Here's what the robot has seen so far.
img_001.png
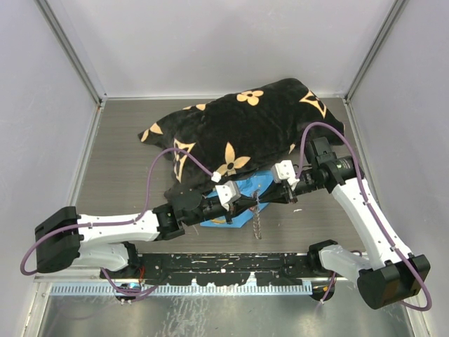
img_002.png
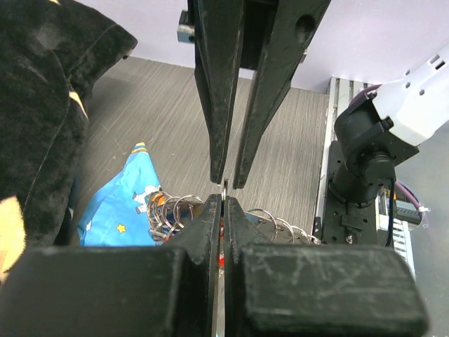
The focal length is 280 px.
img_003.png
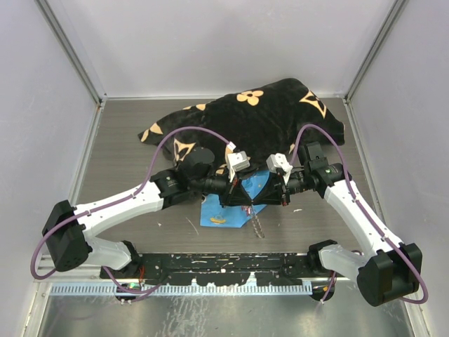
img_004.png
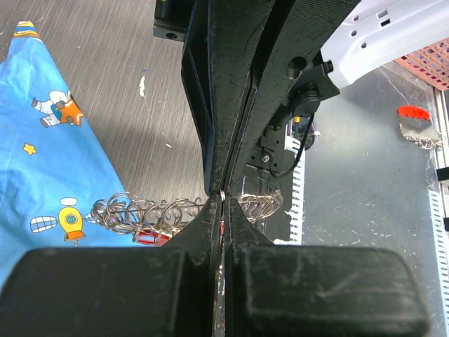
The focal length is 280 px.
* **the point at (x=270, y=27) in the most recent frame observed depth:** 9.5 cm
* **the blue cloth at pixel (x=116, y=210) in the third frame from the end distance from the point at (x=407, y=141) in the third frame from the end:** 35.6 cm
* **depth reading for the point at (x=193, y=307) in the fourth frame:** 5.0 cm
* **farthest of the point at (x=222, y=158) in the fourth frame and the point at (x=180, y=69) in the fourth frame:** the point at (x=180, y=69) in the fourth frame
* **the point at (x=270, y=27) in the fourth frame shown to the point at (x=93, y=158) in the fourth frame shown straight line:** 28.1 cm
